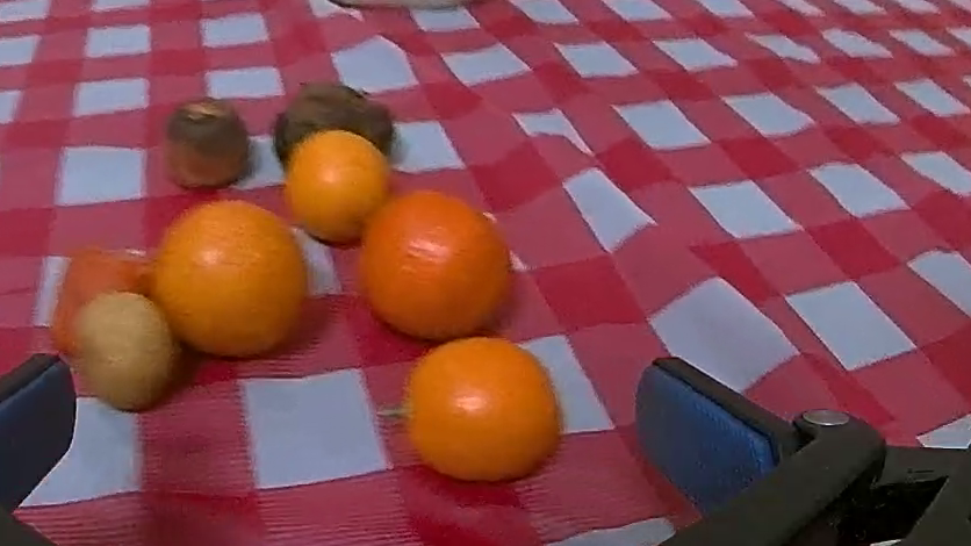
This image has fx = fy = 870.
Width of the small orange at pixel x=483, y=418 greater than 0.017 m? yep
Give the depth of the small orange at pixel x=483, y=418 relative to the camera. 0.171 m
